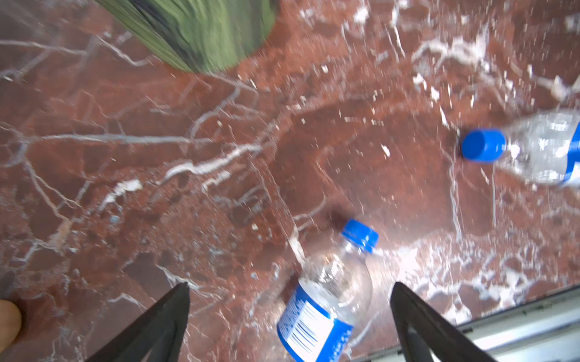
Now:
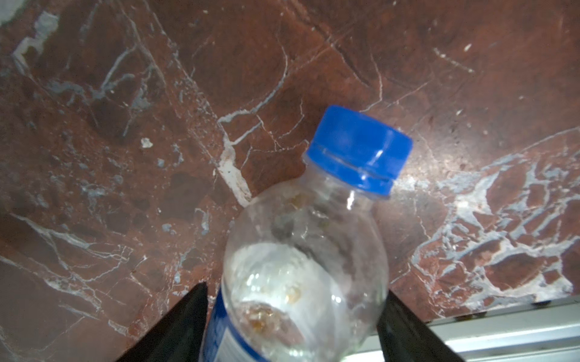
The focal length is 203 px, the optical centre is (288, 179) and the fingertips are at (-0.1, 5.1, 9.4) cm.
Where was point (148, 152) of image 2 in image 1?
[254, 231]
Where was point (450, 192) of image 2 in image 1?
[399, 256]
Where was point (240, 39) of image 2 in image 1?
[306, 188]
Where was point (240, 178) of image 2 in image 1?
[299, 246]
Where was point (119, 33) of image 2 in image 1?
[255, 181]
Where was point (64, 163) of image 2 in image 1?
[204, 235]
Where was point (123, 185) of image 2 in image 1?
[234, 248]
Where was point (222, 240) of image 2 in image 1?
[284, 283]
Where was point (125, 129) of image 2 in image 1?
[245, 220]
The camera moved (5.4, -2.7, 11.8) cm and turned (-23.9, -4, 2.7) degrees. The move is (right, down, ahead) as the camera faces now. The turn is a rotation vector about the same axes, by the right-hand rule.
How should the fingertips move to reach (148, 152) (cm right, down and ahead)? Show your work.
Match in image 1: (254, 231)
Lens distortion: small
Corrected for the turn = (254, 231) rotated by (23.9, 4, -2.7) degrees = (270, 146)
Parallax in x = 270 - 148 = 122 px
Pixels from centre = 270 - 288 = -18 px
Depth = (focal length × move right - pixels from centre × move ahead) / parallax = (203 × 5.4 - (-18) × 11.8) / 122 = (1096.2 - (-212.4)) / 122 = 1308.6 / 122 = 10.7 cm
Right of the camera = (x - centre x) × depth / focal length = (148 - 288) × 10.7 / 203 = -7.4 cm
Down from the camera = (y - centre y) × depth / focal length = (152 - 179) × 10.7 / 203 = -1.4 cm
From the fingertips = (right, down, depth) - fingertips = (-7.4, -1.4, 10.7) - (-0.1, 5.1, 9.4) = (-7.3, -6.5, 1.3) cm
Would closing now pinch that exact spot? no
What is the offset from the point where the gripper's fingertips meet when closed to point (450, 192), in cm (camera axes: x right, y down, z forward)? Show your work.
Match in image 1: (399, 256)
Lens distortion: small
Corrected for the turn = (399, 256) rotated by (23.9, 4, -2.7) degrees = (412, 164)
Parallax in x = 412 - 450 = -38 px
Pixels from centre = 412 - 288 = 124 px
Depth = (focal length × move right - pixels from centre × move ahead) / parallax = (203 × 5.4 - 124 × 11.8) / (-38) = (1096.2 - 1463.2) / (-38) = -367 / (-38) = 9.7 cm
Right of the camera = (x - centre x) × depth / focal length = (450 - 288) × 9.7 / 203 = 7.7 cm
Down from the camera = (y - centre y) × depth / focal length = (192 - 179) × 9.7 / 203 = 0.6 cm
From the fingertips = (right, down, depth) - fingertips = (7.7, 0.6, 9.7) - (-0.1, 5.1, 9.4) = (7.8, -4.5, 0.3) cm
Would closing now pinch that exact spot? no
